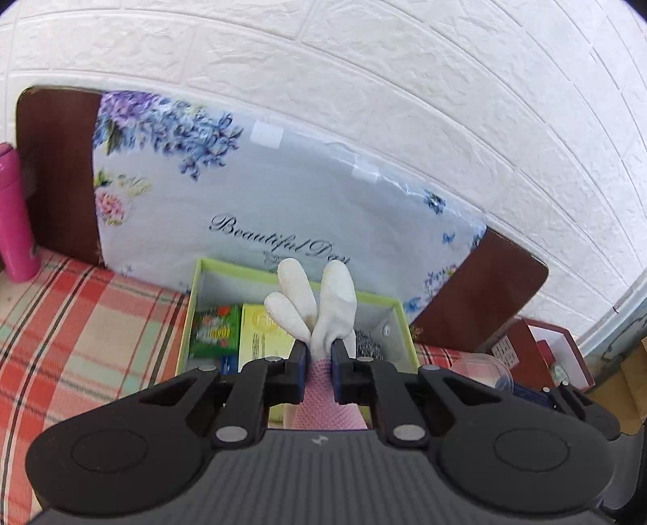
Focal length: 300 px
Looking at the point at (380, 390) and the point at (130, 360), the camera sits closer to the point at (380, 390).
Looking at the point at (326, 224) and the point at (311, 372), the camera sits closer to the point at (311, 372).
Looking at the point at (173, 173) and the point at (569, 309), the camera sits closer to the point at (173, 173).
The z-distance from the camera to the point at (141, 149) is 25.2 cm.
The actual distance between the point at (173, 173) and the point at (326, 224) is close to 17.8 cm.
